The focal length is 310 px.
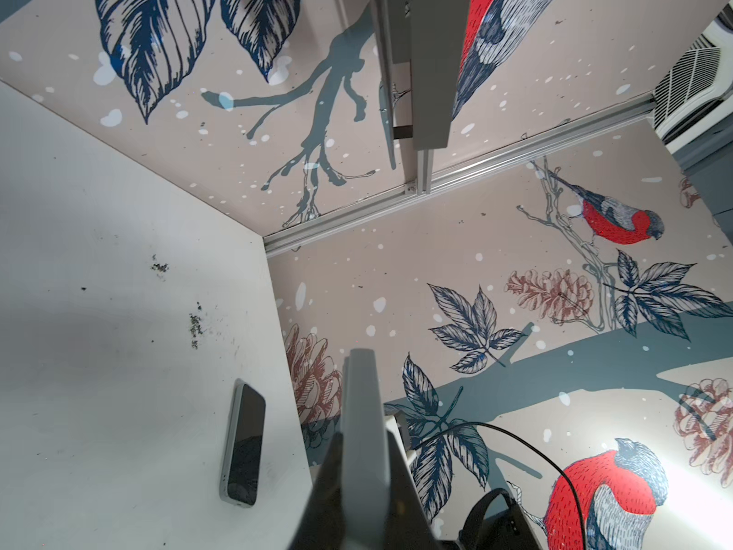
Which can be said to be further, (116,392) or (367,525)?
(116,392)

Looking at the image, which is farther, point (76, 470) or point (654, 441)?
point (654, 441)

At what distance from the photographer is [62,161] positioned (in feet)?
1.015

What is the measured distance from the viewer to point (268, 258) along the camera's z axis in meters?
0.820

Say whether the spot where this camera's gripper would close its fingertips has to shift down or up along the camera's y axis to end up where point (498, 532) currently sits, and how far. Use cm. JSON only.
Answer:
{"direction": "down", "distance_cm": 15.0}

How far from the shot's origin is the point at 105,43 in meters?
0.295

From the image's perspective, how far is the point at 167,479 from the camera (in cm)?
32.9

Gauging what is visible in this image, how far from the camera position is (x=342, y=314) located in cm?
75.5

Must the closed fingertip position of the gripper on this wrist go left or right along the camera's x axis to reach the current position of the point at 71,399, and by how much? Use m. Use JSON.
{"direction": "left", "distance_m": 0.251}

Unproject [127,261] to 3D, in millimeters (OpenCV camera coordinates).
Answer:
(-280, -15, 355)

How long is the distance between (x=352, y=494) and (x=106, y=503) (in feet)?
1.092

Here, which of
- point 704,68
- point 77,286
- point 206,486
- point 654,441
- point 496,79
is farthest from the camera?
point 704,68

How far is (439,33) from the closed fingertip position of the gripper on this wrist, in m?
0.227

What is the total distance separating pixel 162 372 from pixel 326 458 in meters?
0.368

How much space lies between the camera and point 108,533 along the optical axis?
0.263 meters

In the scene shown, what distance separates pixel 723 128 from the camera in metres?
1.704

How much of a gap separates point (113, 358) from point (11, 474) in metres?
0.109

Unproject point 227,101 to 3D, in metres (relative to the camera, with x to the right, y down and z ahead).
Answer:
(-0.187, -0.216, 0.405)

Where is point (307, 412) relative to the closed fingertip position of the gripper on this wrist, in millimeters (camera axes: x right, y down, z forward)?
(-139, 256, 644)

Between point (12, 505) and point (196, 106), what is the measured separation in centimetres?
39.8

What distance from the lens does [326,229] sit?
0.788m

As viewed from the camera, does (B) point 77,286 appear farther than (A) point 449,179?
No

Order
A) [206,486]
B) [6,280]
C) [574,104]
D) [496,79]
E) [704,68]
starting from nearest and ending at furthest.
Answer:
[6,280] → [206,486] → [496,79] → [574,104] → [704,68]

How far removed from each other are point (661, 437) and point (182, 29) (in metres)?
0.949

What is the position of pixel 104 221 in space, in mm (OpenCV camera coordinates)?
(-296, -57, 340)

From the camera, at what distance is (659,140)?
693 mm

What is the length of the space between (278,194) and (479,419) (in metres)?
0.609
